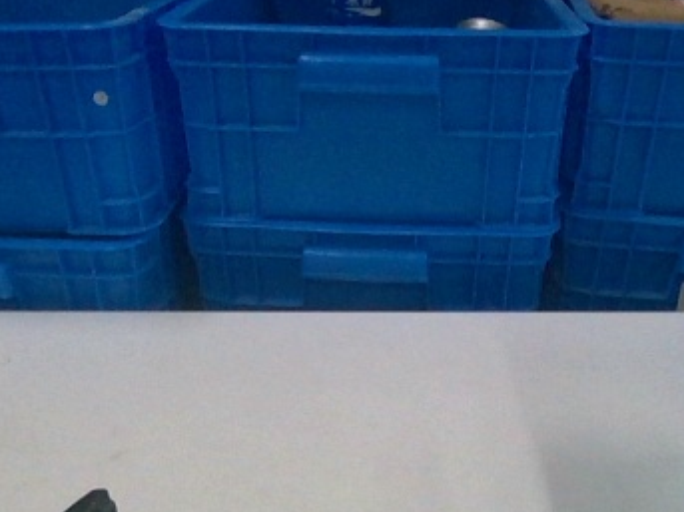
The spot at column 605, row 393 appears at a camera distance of 53.0 centimeters.
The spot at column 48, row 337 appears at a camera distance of 60.9 centimeters.
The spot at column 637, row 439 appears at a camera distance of 48.4 centimeters.
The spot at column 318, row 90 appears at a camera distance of 60.1 centimeters.
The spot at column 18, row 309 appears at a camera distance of 65.9 centimeters.
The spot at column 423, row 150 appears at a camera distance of 62.9 centimeters.
